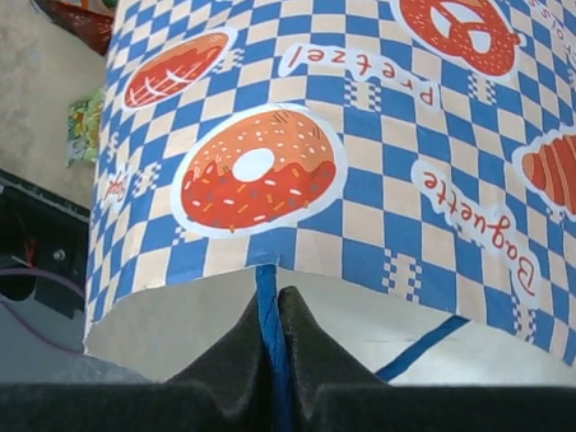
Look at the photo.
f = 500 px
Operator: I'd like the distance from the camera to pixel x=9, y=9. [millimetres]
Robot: 602 mm.
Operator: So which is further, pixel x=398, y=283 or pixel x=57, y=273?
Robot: Pixel x=57, y=273.
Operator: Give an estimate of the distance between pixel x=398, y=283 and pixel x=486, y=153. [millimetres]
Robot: 51 mm.
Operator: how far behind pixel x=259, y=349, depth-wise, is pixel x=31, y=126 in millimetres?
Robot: 525 mm.
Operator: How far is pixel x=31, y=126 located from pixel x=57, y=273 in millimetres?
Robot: 185 mm.
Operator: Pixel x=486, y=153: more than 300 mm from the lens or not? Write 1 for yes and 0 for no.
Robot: 0
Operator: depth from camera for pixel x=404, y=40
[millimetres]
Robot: 149 mm.
